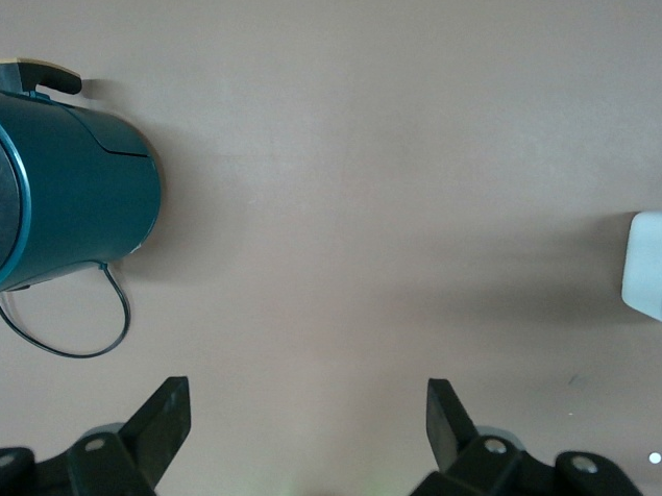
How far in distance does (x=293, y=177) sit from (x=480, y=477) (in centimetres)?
54.3

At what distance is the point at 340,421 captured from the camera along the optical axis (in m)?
0.657

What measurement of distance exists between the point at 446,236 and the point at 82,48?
23.77 inches

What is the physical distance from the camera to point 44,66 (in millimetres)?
510

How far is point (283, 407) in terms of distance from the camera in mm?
660

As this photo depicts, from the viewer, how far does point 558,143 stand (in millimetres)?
570

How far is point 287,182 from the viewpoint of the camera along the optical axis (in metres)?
0.605

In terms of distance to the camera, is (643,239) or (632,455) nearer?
(643,239)

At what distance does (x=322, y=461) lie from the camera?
0.671 metres

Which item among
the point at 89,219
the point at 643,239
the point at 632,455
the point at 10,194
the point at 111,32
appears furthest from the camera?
the point at 632,455

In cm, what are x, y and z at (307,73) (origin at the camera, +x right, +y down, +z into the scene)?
(-3.4, -25.0, 57.9)

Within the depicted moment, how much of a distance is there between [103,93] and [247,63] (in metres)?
0.223

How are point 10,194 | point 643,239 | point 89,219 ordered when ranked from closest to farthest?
1. point 10,194
2. point 89,219
3. point 643,239

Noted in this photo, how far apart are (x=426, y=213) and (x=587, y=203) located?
0.231m

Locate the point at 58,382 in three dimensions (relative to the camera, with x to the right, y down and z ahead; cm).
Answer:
(-46.3, 23.0, 68.2)

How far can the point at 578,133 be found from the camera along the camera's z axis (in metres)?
0.566

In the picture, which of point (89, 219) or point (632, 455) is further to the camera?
point (632, 455)

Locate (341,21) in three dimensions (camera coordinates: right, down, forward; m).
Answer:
(0.015, -0.317, 0.565)

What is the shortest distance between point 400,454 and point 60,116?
677mm

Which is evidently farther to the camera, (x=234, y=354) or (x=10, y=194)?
(x=234, y=354)

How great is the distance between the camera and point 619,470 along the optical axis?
92mm

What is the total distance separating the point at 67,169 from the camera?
1.379 feet

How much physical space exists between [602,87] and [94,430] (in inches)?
37.84
